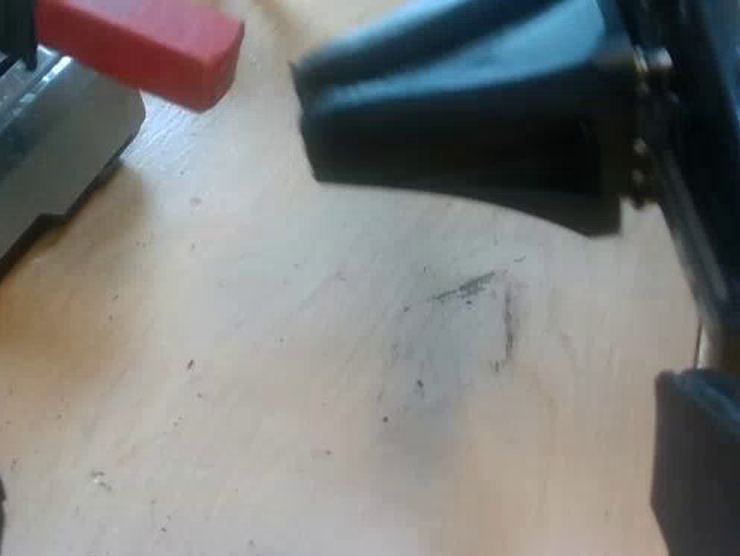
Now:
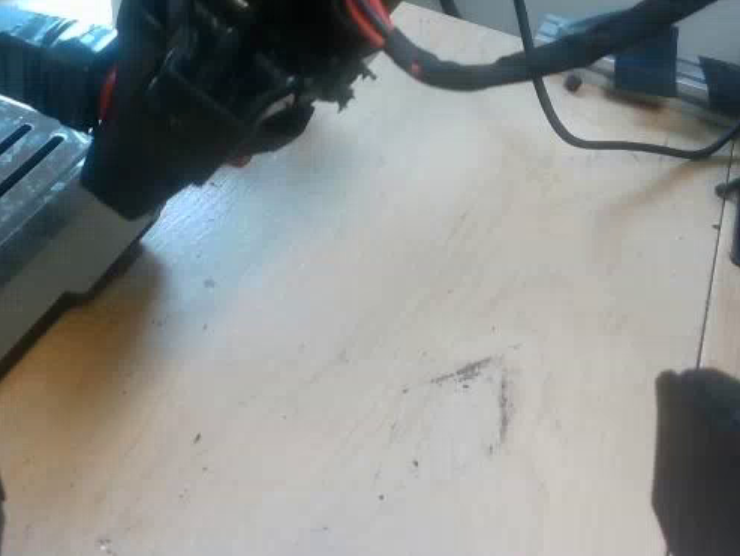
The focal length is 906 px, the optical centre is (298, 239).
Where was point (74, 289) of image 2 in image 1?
[50, 211]
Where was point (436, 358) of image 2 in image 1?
[437, 274]
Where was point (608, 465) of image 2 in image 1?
[618, 379]
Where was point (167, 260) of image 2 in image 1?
[149, 177]
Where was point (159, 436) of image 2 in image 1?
[150, 363]
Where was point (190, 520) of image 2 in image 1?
[187, 449]
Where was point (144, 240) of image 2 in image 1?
[124, 156]
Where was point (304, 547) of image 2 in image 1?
[307, 473]
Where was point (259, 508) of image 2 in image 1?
[259, 434]
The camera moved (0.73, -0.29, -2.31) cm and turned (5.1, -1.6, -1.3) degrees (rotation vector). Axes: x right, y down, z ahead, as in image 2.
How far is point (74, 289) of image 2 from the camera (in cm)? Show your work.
Same point in image 1: (50, 211)
Lens distortion: small
With the camera's turn undone = (50, 211) rotated by (-5.1, 1.6, 1.3) degrees = (77, 286)
Parallax in x = 77 - 74 = 3 px, too small to triangulate
Depth by eye: about 37.4 cm
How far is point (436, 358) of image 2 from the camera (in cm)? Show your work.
Same point in image 1: (437, 274)
Lens distortion: small
With the camera's turn undone = (437, 274) rotated by (-5.1, 1.6, 1.3) degrees = (462, 359)
Parallax in x = 462 - 436 = 26 px
Pixels from centre = 462 - 298 = 164 px
Depth = (focal length * move right - pixels from centre * move ahead) / parallax = (906 * 0.73 - 164 * (-2.31)) / 26 = (661.38 - (-378.84)) / 26 = 1040.22 / 26 = 40.0 cm
